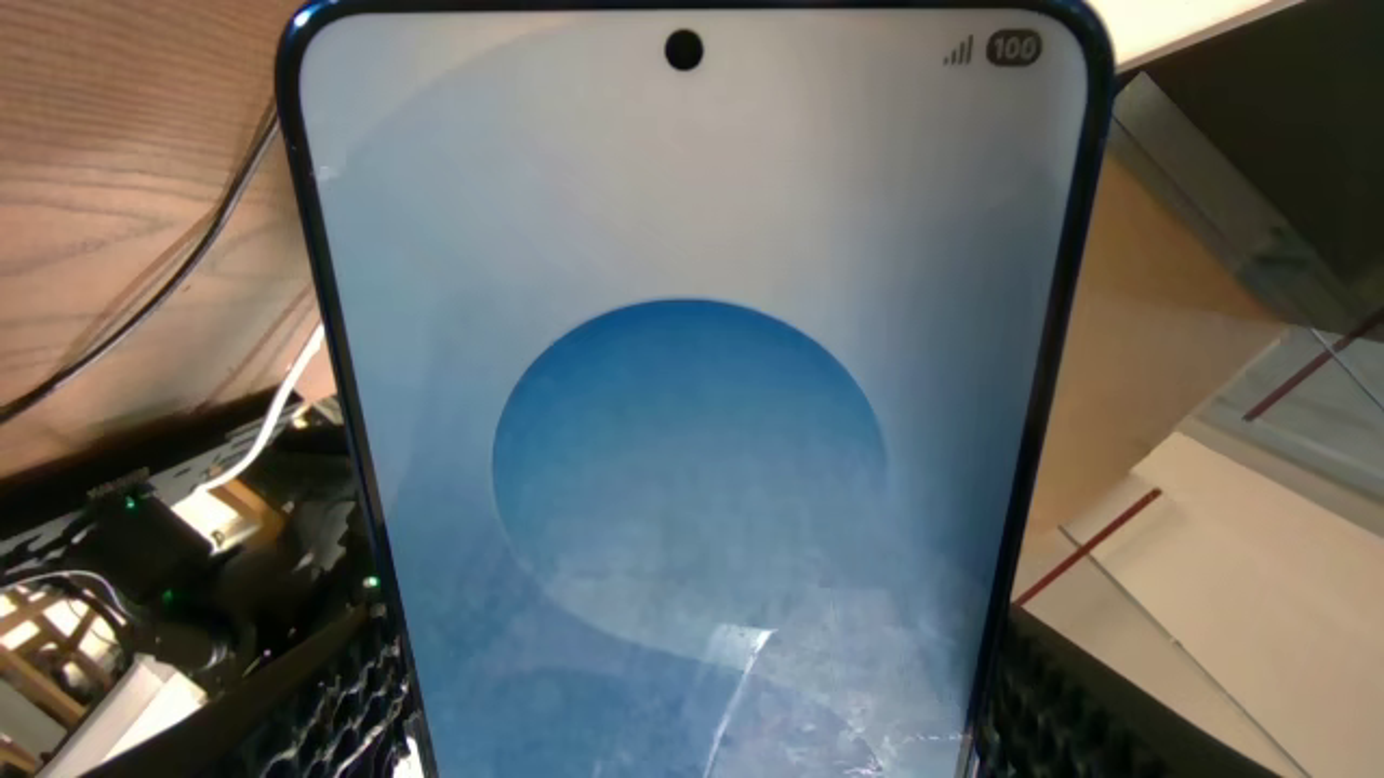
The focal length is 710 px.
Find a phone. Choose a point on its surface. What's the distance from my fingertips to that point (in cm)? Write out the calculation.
Where the fingertips would meet: pixel (690, 638), depth ≈ 9.5 cm
Phone: pixel (695, 223), depth ≈ 6.9 cm
Forward = object depth − fingertip depth = 6.9 − 9.5 = -2.6 cm
Right of the fingertips ≈ 0.1 cm
Down from the fingertips ≈ -5.0 cm
Distance = √(forward² + right² + down²) = √((-2.6)² + 0.1² + (-5.0)²) = 5.6 cm
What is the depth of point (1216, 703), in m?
2.100
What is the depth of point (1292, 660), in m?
1.989
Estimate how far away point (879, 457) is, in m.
0.078
